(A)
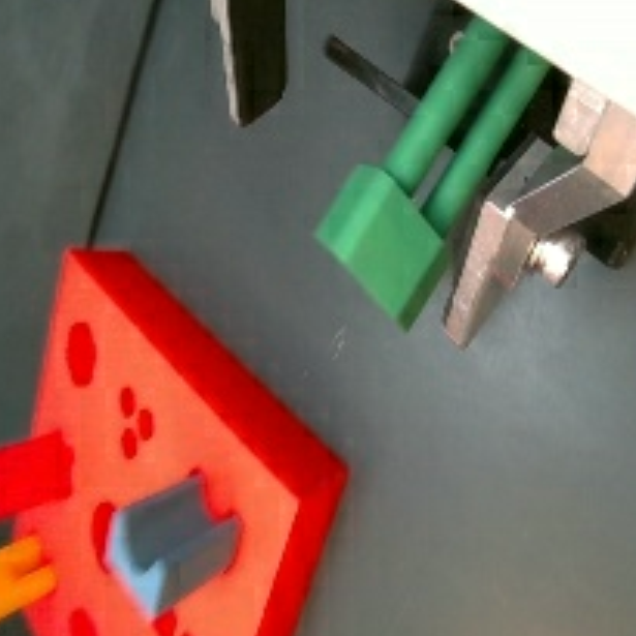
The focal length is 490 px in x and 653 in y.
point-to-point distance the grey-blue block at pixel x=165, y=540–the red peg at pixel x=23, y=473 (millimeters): 144
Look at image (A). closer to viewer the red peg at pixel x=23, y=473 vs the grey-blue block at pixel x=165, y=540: grey-blue block
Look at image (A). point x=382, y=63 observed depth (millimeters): 259
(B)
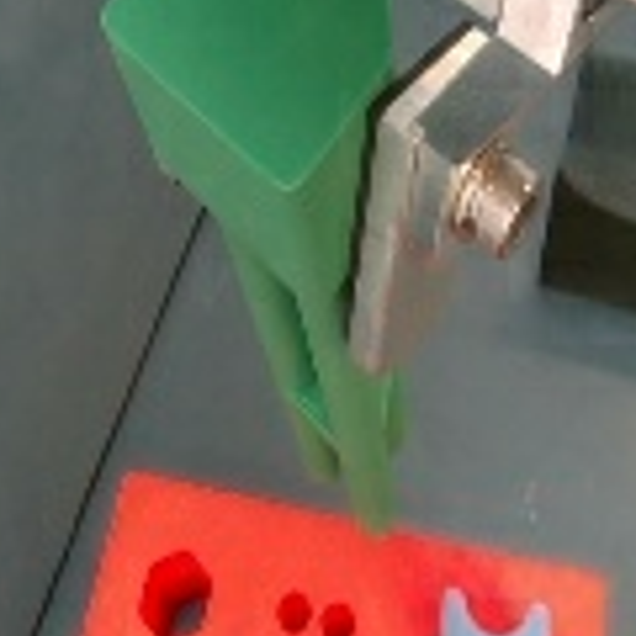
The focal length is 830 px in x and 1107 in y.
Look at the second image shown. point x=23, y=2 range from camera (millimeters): 473
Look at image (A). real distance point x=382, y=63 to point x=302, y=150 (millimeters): 61
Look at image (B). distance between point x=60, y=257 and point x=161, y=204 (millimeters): 75
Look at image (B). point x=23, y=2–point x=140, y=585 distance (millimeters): 262
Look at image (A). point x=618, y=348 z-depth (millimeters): 205
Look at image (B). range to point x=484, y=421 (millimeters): 463
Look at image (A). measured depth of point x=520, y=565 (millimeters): 231
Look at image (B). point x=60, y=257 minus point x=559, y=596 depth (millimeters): 99
